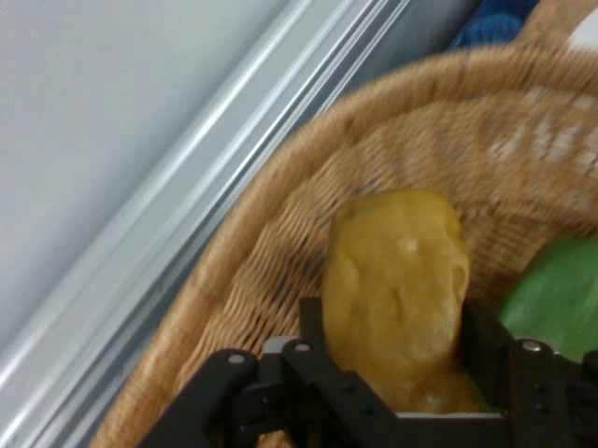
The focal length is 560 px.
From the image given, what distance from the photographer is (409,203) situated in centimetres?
17.3

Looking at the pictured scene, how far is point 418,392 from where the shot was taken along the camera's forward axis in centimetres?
15.5

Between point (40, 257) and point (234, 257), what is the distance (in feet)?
0.565

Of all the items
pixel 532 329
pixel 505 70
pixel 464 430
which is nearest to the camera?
pixel 464 430

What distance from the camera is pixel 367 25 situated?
414mm

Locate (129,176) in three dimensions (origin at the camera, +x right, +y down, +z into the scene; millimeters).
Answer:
(-111, -30, 371)

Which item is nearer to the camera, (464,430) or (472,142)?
(464,430)

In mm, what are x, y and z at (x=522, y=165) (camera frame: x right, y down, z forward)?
(106, -27, 270)

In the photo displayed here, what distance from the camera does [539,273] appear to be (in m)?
0.216

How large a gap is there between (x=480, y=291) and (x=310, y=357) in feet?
0.531

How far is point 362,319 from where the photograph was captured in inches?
6.31

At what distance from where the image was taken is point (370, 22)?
1.366 ft

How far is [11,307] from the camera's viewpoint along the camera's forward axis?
1.119ft

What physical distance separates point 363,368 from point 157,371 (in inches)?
3.67

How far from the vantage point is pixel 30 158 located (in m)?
0.323

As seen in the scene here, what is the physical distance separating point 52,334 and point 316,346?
247mm

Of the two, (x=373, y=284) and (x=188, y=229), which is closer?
(x=373, y=284)

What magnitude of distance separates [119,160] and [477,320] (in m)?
0.274

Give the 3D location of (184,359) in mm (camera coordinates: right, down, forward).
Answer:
(-46, 55, 227)

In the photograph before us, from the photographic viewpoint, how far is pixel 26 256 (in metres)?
0.341

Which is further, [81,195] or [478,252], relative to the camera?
[81,195]

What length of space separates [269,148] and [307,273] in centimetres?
12.4

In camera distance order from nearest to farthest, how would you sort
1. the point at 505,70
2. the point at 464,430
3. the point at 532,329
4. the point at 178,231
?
the point at 464,430 < the point at 532,329 < the point at 505,70 < the point at 178,231
